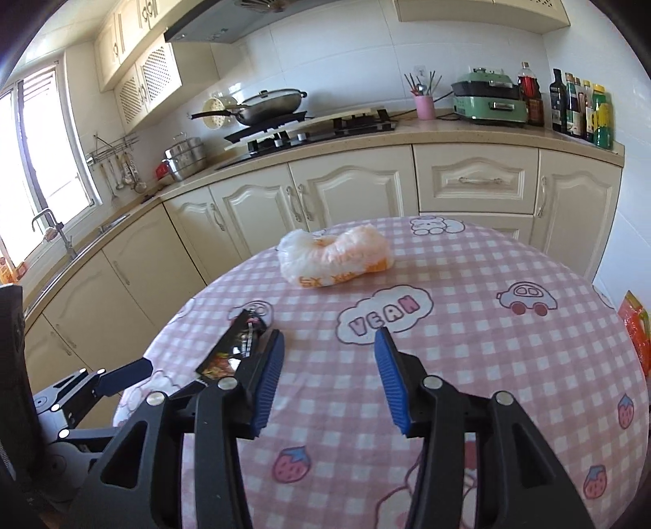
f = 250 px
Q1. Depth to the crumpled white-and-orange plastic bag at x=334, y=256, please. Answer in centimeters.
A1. 25.6 cm

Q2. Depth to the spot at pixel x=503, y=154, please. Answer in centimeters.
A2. 52.9 cm

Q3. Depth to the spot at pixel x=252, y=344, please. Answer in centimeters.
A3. 22.1 cm

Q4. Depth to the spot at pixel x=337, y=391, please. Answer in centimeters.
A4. 18.0 cm

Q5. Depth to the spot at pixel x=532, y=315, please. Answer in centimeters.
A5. 17.3 cm

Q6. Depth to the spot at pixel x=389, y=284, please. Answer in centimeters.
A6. 26.3 cm

